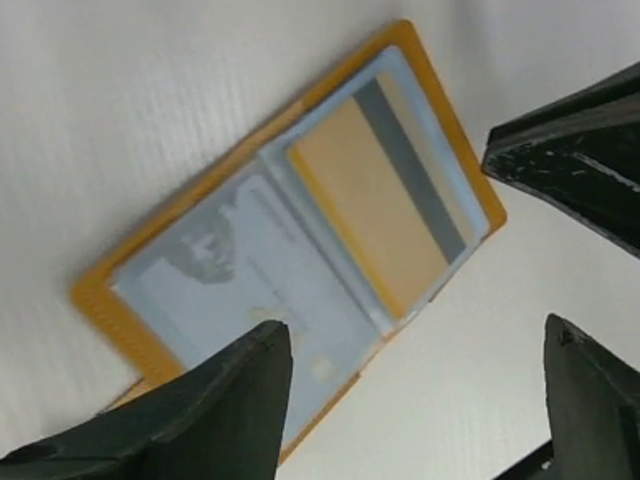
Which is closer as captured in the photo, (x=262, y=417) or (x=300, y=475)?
(x=262, y=417)

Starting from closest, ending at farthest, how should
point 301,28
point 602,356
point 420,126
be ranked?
point 602,356
point 301,28
point 420,126

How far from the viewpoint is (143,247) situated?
214 millimetres

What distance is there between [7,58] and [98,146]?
32 mm

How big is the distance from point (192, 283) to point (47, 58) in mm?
79

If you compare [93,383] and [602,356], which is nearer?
[602,356]

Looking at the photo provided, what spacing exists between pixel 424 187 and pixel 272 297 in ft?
0.258

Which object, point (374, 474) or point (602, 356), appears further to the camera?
point (374, 474)

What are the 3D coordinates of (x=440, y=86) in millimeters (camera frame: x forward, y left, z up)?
(264, -50, 63)

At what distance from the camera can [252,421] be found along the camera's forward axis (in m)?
0.117

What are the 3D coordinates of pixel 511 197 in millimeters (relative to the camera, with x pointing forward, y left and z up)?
(303, -93, 20)

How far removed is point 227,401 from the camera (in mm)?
103

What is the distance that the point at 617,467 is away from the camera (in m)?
0.086

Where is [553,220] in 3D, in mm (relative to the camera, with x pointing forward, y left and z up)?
(322, -120, 10)

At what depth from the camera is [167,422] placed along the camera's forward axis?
0.089 m

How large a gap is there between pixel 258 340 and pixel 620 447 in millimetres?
71

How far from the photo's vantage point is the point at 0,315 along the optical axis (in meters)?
0.198

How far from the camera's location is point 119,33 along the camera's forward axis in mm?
204

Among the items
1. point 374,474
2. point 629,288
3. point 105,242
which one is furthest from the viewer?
point 629,288

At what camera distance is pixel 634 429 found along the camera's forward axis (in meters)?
0.080

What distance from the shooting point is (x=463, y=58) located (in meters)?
0.275

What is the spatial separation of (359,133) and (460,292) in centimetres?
9.5
